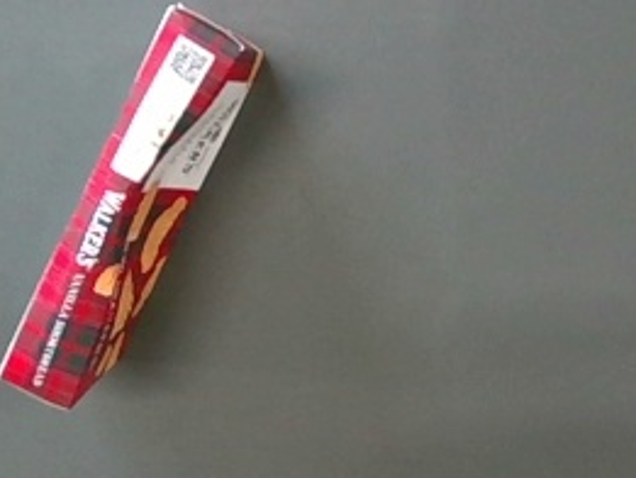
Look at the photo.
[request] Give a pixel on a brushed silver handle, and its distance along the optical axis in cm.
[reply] This photo doesn't show any brushed silver handle.
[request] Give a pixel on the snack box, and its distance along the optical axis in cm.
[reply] 127,198, 47 centimeters
